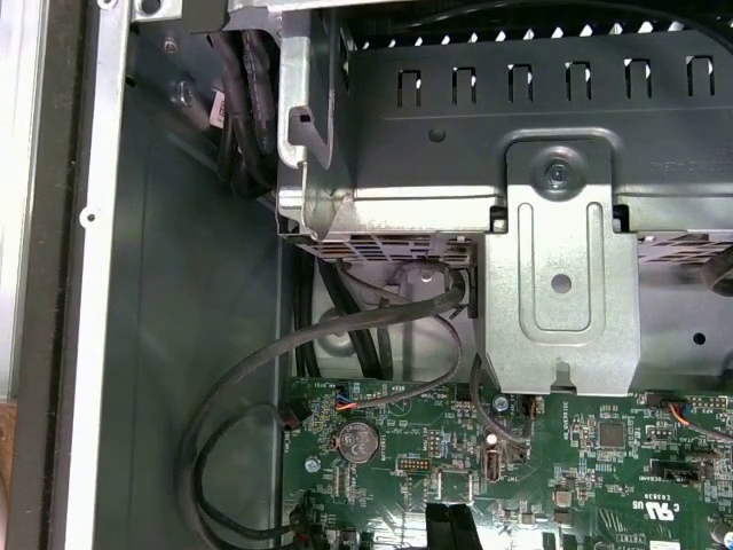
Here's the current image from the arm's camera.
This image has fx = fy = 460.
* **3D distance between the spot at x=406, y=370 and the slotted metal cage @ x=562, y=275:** 11.7 centimetres.
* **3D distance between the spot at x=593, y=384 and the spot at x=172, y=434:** 13.2 centimetres.
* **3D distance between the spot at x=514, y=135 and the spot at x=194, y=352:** 12.9 centimetres.
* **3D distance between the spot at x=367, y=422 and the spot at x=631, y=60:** 18.6 centimetres.
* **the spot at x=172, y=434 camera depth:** 13.8 centimetres.
